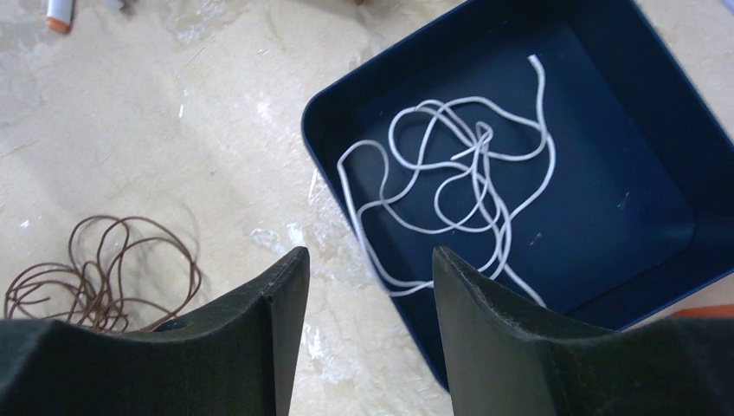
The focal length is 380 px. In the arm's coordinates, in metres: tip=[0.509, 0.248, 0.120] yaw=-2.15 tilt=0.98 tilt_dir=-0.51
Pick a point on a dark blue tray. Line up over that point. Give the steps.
Dark blue tray: pixel (622, 236)
Spot straight below the gripper: (387, 248)
Gap right in the image ≈ 0.149 m
Gap up in the image ≈ 0.008 m
Image right, in the arm's axes = (cos(yaw), sin(yaw)) = (cos(-2.15), sin(-2.15)) = (-0.547, -0.837)
Image up, in the arm's axes = (-sin(yaw), cos(yaw)) = (0.837, -0.547)
Move = gap right · image right + gap up · image up = 0.149 · (-0.547, -0.837) + 0.008 · (0.837, -0.547) = (-0.075, -0.129) m
Target = tip + move = (0.509, 0.248) + (-0.075, -0.129) = (0.434, 0.119) m
Length of the move = √((-0.075)² + (-0.129)²) = 0.149 m
Lined up before the move (within 0.02 m)? 0.149 ≥ 0.02, so no
